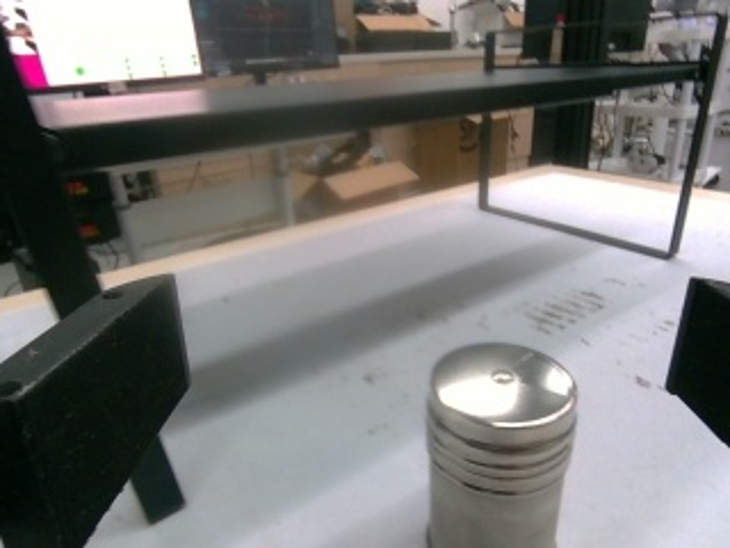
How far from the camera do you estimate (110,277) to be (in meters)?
0.429

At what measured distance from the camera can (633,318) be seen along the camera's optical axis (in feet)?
1.043

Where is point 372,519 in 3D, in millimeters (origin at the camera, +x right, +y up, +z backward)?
(3, -96, -192)

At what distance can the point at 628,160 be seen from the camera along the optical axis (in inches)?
105.68

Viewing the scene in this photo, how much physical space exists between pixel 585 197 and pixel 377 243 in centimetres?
27.4

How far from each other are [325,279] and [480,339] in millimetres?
144

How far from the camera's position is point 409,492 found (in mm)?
202

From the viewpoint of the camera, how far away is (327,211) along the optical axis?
7.854 ft

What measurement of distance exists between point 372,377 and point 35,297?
0.969ft

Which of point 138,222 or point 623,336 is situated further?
point 138,222

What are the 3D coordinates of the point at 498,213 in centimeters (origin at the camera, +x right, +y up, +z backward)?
(14.3, 6.5, -52.9)

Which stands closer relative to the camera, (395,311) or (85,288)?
(85,288)

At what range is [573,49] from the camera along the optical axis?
135.3 cm

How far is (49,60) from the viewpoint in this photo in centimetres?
136.6

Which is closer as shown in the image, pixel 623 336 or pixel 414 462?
pixel 414 462

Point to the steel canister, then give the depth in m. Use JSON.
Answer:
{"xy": [503, 446], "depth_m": 0.124}

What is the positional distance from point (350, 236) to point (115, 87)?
1.331 metres

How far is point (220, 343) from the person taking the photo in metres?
0.318
